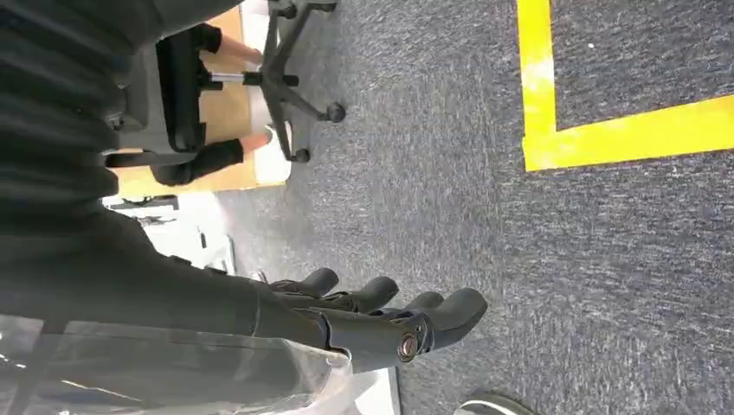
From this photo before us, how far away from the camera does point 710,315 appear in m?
0.436

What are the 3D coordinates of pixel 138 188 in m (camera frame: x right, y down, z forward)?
(-0.854, -0.079, 1.386)

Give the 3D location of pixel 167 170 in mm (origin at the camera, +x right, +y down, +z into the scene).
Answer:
(-735, -145, 1371)

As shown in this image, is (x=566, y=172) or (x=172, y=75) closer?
(x=566, y=172)

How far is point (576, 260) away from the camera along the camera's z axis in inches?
22.09

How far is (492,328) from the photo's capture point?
2.352 ft

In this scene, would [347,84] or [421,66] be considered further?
[347,84]

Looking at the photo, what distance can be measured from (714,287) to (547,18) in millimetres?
420

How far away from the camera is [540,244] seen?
610 mm

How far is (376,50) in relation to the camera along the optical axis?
915mm

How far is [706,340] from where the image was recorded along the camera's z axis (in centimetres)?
44.2

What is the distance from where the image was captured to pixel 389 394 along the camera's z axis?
975mm

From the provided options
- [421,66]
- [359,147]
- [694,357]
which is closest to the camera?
[694,357]

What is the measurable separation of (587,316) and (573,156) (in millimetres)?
240

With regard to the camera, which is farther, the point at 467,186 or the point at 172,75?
the point at 172,75

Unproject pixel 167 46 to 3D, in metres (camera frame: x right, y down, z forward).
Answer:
(-0.554, -0.455, 1.028)

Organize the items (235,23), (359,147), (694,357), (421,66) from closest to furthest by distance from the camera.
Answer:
(694,357) < (421,66) < (359,147) < (235,23)

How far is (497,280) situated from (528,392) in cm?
20.2

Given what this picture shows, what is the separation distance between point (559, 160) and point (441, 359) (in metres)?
0.524

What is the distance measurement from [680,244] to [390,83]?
2.116 feet

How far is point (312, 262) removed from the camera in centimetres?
141.6

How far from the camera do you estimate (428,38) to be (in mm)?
769

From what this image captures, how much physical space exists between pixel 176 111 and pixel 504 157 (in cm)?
91.9
